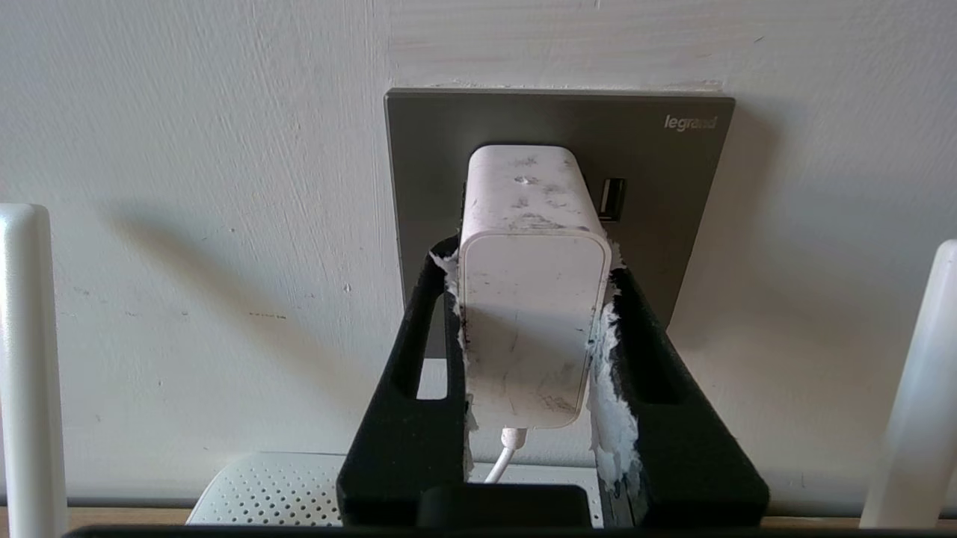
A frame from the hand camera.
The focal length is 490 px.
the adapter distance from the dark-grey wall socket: 65 millimeters
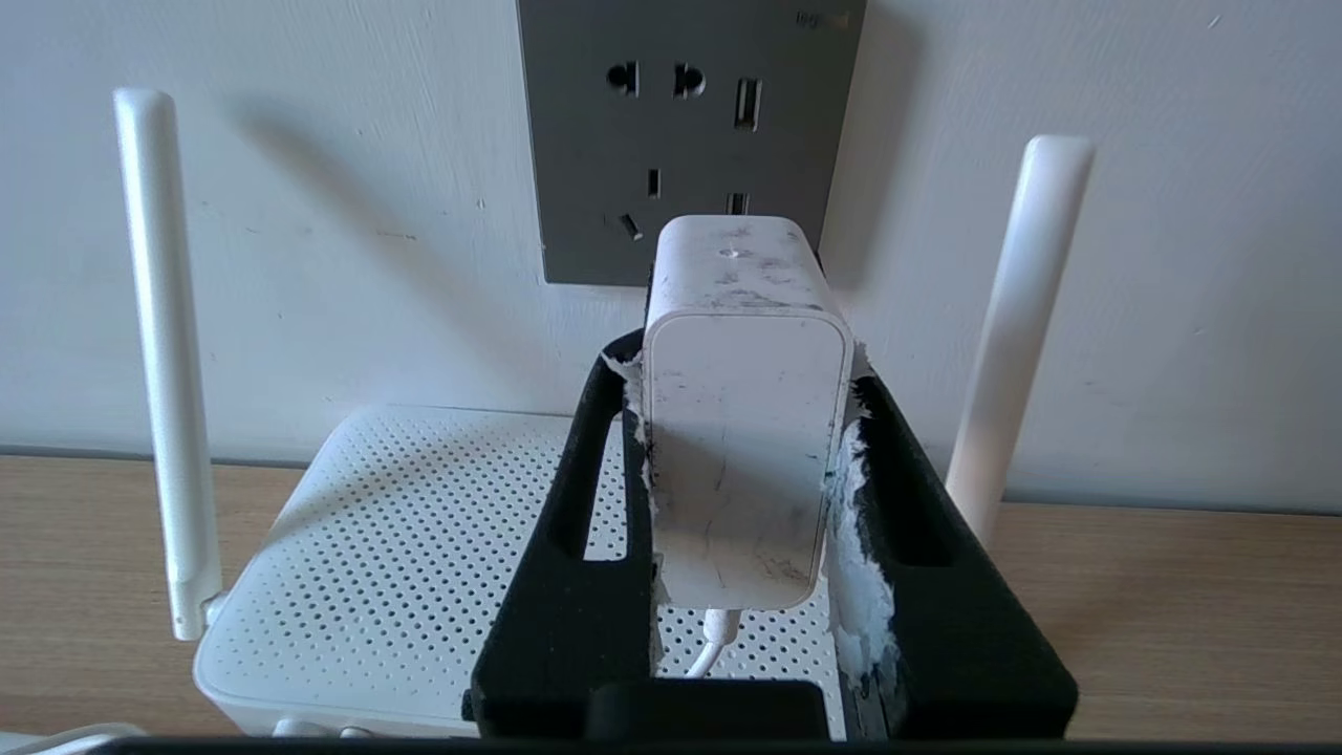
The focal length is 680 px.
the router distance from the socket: 166 millimeters
